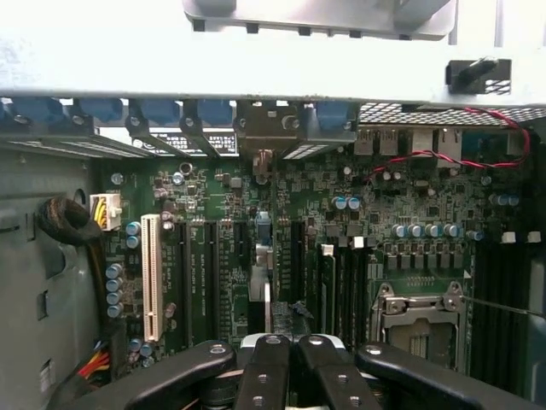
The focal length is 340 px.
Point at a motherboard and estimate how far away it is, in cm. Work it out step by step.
Position in the image: (350, 243)
Opposite edges: (106, 246), (475, 251)
Size in pixels = √((475 − 106)² + (251 − 246)²) = 369 px
Physical size ≈ 27.4 cm
Distance from the camera = focal length × physical size / size in pixels = 340 × 27.4 / 369 = 25.2 cm
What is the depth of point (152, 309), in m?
0.230
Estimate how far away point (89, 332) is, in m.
0.223
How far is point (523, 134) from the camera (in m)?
0.229
